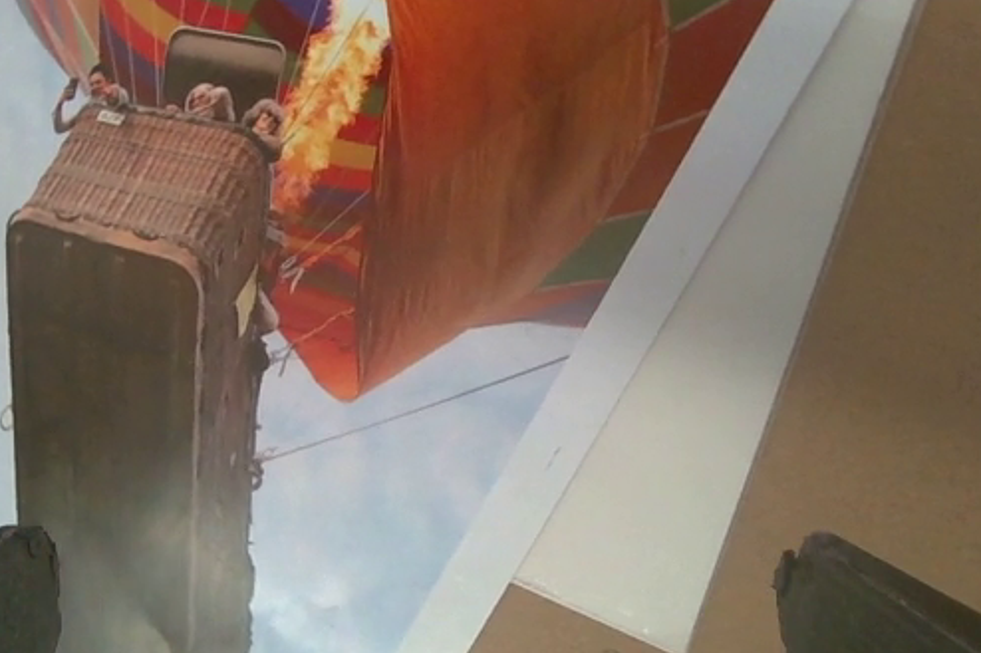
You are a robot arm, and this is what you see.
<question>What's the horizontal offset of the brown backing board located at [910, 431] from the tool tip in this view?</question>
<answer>113 mm right or so.</answer>
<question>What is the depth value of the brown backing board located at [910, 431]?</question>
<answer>178 mm from the camera.</answer>
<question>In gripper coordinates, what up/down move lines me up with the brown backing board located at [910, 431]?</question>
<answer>It's 33 mm down.</answer>
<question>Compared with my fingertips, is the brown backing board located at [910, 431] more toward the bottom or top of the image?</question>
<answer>The brown backing board located at [910, 431] is nearer the top of the image than the fingertips.</answer>
